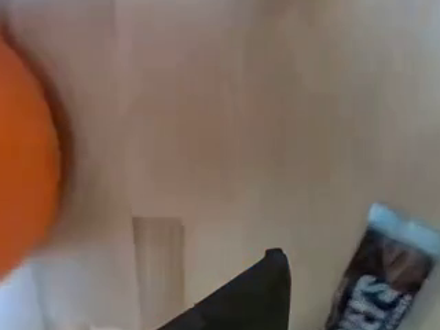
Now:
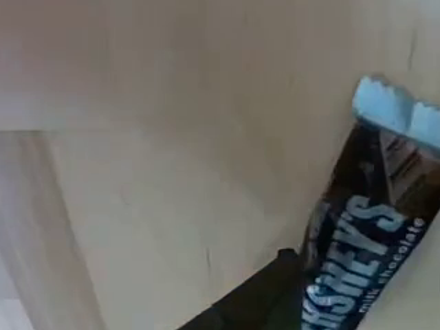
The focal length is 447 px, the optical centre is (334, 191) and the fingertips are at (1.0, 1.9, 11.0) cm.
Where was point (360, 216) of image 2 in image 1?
[368, 290]
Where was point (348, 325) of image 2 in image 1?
out of view
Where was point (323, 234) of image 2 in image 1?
[342, 301]
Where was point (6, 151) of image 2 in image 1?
[161, 233]
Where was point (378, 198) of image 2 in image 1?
[380, 278]
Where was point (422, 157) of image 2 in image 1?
[410, 254]
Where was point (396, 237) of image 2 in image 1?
[392, 306]
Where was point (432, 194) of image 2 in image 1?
[412, 277]
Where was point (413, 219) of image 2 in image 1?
[403, 294]
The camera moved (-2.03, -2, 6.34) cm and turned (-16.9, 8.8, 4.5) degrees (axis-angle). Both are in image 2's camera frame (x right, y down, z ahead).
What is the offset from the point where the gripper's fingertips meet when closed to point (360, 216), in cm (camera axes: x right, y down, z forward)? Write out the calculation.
In image 1: (368, 290)
Lens distortion: small
Without the rotation = (368, 290) rotated by (16.9, -8.8, -4.5) degrees = (301, 156)
Shift in y = 156 − 216 = -60 px
Pixels from centre = 156 − 191 = -35 px
Depth = (focal length × move down − pixels from centre × move ahead) ÷ shift = (447 × (-2) − (-35) × 6.34) ÷ (-60) = (-894 − (-221.9)) ÷ (-60) = -672.1 ÷ (-60) = 11.2 cm
Right of the camera = (x − centre x) × depth ÷ focal length = (360 − 334) × 11.2 ÷ 447 = 0.7 cm
Down from the camera = (y − centre y) × depth ÷ focal length = (216 − 191) × 11.2 ÷ 447 = 0.6 cm
Offset = (right, down, depth) − fingertips = (0.7, 0.6, 11.2) − (1.0, 1.9, 11.0) = (-0.3, -1.3, 0.2) cm
Between the fingers? maybe
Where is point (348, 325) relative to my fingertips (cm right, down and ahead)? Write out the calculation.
In image 1: out of view, so can't triangulate
Estimated depth ≈ 12.4 cm
Right of the camera = (x − centre x) × depth ÷ focal length = (348 − 334) × 12.4 ÷ 447 = 0.4 cm
Down from the camera = (y − centre y) × depth ÷ focal length = (325 − 191) × 12.4 ÷ 447 = 3.7 cm
Offset = (right, down, depth) − fingertips = (0.4, 3.7, 12.4) − (1.0, 1.9, 11.0) = (-0.6, 1.8, 1.4) cm
Between the fingers? no
